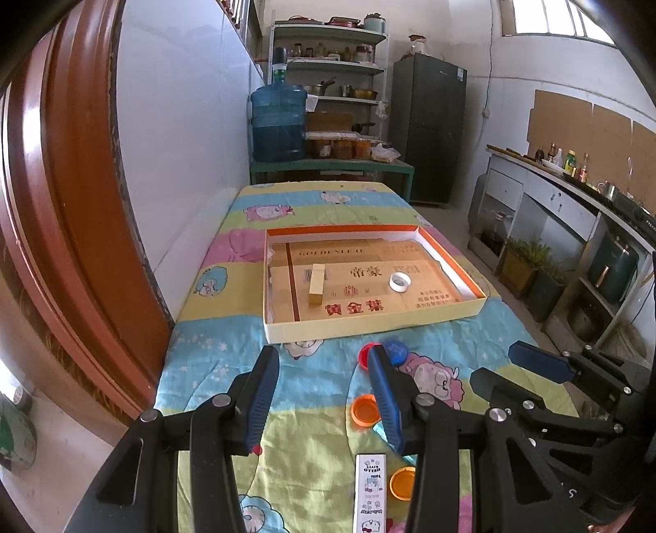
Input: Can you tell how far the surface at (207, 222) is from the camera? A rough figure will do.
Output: about 0.44m
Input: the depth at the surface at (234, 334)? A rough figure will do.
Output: about 0.28m
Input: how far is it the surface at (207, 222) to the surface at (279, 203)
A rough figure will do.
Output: about 0.23m
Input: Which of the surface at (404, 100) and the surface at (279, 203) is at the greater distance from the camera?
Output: the surface at (404, 100)
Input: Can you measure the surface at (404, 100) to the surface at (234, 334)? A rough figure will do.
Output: about 2.27m
